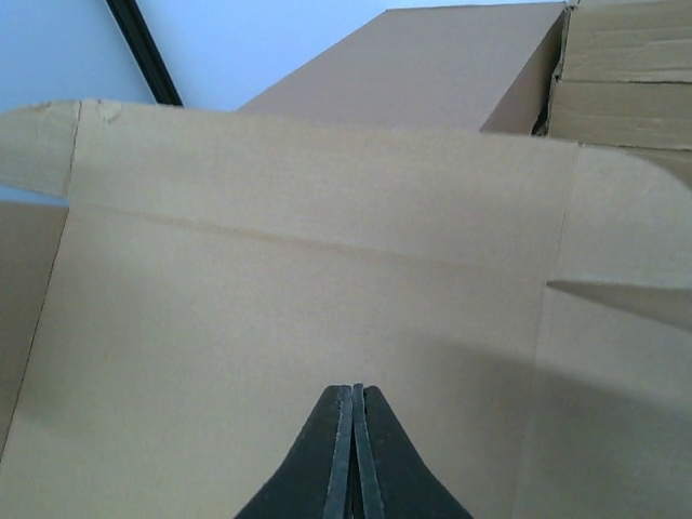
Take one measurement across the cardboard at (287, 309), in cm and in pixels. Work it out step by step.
Actual size ≈ 28.8 cm
Edge pixels: (44, 309), (643, 310)
Apparent size = √((643 - 44)² + (310 - 309)²) = 599 px
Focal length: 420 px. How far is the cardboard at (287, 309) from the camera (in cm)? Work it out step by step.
Distance from the camera = focal length × actual size / apparent size = 420 × 28.8 / 599 = 20.2 cm
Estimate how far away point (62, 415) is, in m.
0.22
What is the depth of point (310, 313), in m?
0.20
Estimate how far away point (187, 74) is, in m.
0.68
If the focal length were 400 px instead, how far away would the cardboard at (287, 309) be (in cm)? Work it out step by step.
Distance from the camera = focal length × actual size / apparent size = 400 × 28.8 / 599 = 19.2 cm
